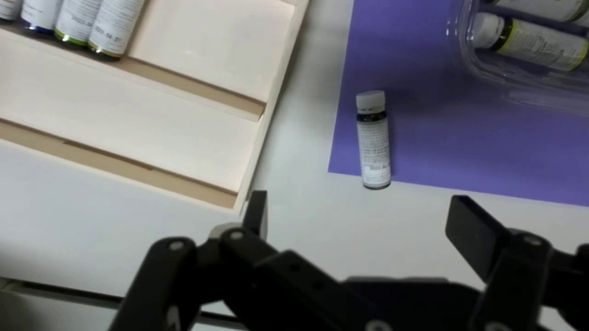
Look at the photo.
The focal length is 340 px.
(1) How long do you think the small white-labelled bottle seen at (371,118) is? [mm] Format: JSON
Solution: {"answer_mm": 80}
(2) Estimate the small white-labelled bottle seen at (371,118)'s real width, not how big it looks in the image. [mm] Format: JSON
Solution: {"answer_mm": 23}
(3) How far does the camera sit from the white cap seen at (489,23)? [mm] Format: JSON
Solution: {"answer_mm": 232}
